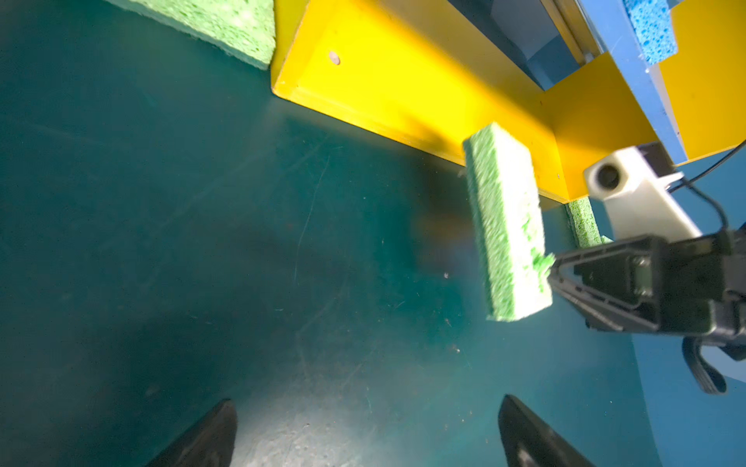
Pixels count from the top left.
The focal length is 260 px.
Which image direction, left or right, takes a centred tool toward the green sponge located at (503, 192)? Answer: right
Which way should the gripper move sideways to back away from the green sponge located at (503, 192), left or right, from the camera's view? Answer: left
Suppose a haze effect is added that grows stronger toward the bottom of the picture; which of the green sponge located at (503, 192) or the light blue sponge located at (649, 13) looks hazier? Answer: the green sponge
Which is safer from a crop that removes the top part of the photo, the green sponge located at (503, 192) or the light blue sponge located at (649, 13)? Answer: the green sponge
